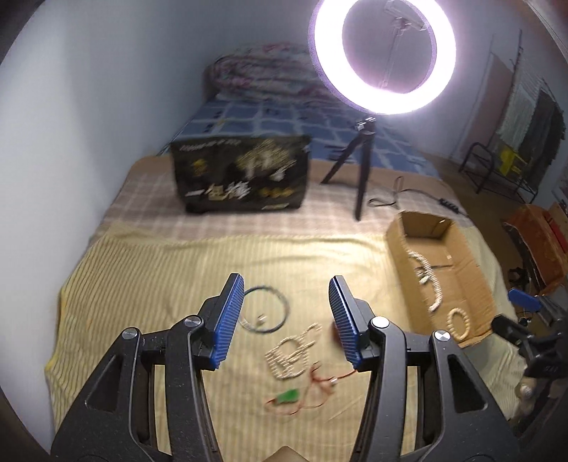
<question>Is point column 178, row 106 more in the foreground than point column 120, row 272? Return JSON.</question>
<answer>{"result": false}</answer>
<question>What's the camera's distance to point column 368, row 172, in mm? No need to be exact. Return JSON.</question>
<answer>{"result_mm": 402}</answer>
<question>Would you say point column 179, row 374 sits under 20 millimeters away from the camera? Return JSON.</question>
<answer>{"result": false}</answer>
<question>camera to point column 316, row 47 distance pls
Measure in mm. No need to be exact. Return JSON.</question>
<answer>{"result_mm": 234}</answer>
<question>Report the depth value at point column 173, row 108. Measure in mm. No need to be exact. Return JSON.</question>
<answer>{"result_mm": 629}</answer>
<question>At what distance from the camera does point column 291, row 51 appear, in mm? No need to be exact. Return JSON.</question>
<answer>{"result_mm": 798}</answer>
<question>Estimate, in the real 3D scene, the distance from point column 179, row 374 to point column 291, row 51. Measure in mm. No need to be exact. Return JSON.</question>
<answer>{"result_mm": 1141}</answer>
